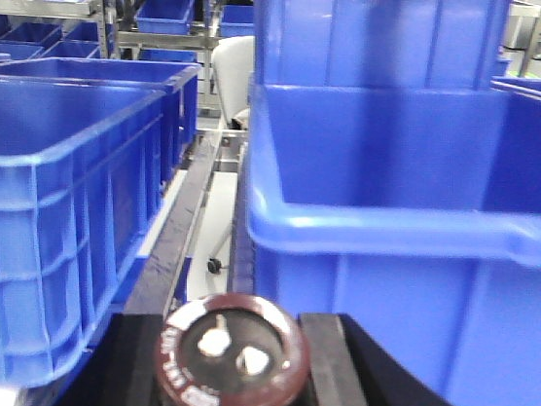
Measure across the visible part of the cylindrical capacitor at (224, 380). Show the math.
Actual size ~ 2.6 cm
Opposite edges: (158, 380), (305, 380)
Apparent size = 305 - 158 = 147 px
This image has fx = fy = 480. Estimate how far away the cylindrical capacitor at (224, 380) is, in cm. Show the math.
Distance from the camera = focal length * actual size / apparent size = 480 * 2.6 / 147 = 8.5 cm
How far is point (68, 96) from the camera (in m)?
0.64
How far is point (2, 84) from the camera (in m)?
0.64
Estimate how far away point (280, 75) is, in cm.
62.7
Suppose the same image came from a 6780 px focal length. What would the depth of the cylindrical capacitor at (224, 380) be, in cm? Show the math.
Distance from the camera = focal length * actual size / apparent size = 6780 * 2.6 / 147 = 119.9 cm
